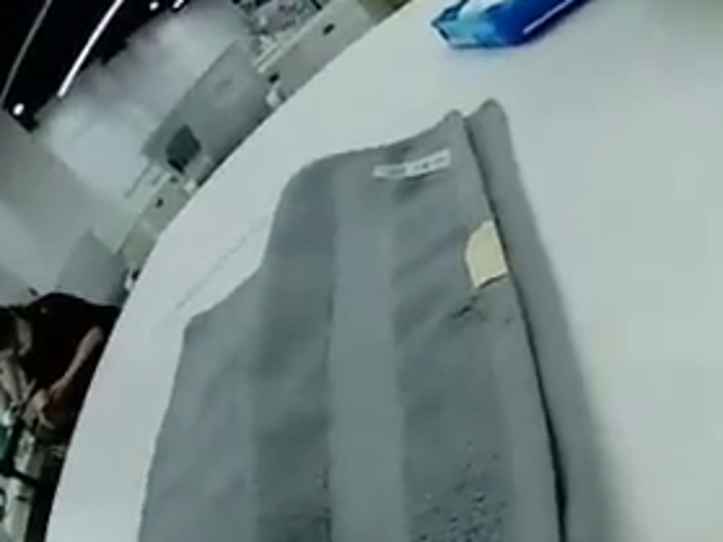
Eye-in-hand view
- measured depth of point 392,11: 280 centimetres
- measured depth of point 519,141: 29 centimetres
- measured depth of point 405,237: 30 centimetres
- measured depth of the towel near 366,372: 25 centimetres
